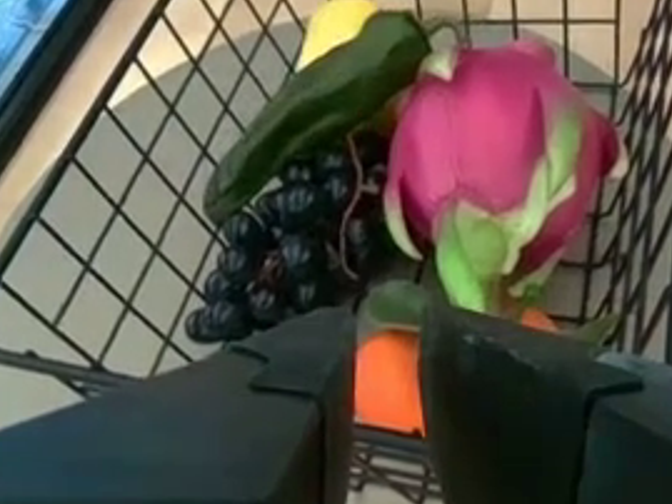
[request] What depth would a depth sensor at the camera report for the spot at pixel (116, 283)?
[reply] Around 45.0 centimeters
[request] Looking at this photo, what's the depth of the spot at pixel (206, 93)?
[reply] Around 54.0 centimeters
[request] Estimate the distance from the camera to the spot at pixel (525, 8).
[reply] Around 51.6 centimeters
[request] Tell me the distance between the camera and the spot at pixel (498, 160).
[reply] Around 30.4 centimeters
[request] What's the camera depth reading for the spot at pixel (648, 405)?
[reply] Around 6.2 centimeters
